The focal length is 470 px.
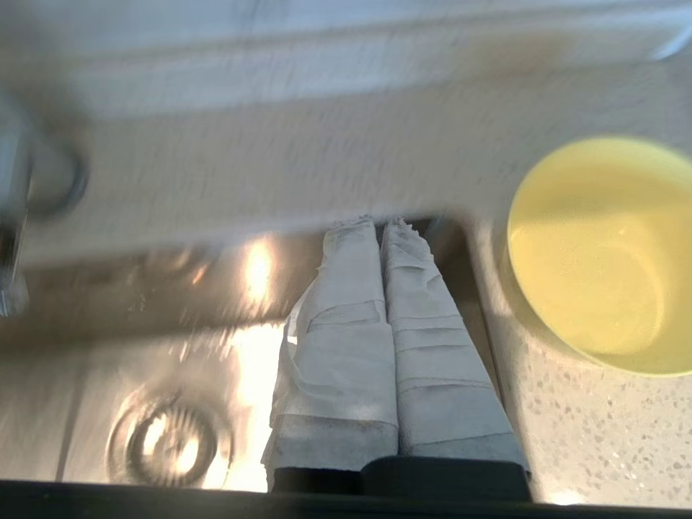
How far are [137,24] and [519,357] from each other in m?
0.293

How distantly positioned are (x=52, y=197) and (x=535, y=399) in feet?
1.037

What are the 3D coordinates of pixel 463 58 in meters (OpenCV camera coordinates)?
(0.079, -0.136, 0.316)

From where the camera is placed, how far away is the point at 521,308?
260 millimetres

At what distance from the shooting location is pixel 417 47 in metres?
0.308

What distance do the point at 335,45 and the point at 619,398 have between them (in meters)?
0.266

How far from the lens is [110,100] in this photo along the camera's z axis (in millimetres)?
304

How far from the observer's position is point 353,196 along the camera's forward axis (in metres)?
0.295

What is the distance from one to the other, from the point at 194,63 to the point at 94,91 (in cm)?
7.0

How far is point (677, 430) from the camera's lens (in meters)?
0.242

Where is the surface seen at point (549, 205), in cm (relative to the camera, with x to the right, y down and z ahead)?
(12.3, -3.3, 28.4)

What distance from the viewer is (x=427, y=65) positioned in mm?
316

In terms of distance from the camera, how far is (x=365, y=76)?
0.318 meters

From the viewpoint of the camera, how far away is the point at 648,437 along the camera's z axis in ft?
0.795

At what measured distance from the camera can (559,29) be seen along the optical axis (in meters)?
0.311

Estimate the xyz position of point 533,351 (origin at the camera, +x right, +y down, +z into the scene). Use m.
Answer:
(0.104, 0.051, 0.260)

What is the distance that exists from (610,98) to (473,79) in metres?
0.090

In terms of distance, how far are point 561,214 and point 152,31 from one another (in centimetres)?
27.0
